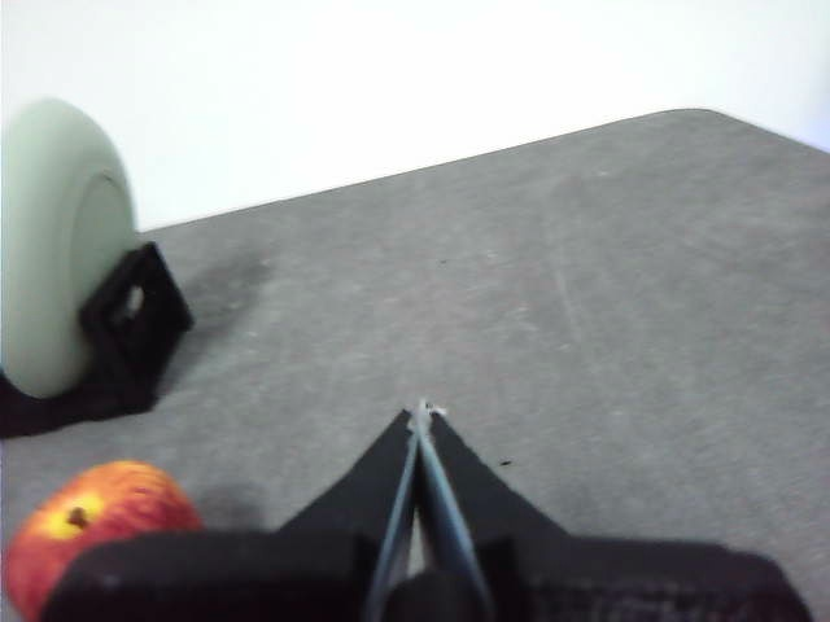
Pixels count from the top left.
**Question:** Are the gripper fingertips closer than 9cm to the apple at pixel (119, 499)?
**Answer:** no

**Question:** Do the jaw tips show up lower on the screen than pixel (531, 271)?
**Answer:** Yes.

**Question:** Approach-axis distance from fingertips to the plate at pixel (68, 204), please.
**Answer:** That'd be 22.5cm.

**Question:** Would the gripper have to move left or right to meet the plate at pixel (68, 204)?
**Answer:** Confirmed: left.

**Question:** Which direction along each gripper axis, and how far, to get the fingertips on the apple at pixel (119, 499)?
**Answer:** It's 12.2cm to the left, 8.3cm down and 7.6cm forward in the gripper's frame.

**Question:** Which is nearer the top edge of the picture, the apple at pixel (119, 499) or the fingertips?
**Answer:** The fingertips are closer to the top edge than the apple at pixel (119, 499).

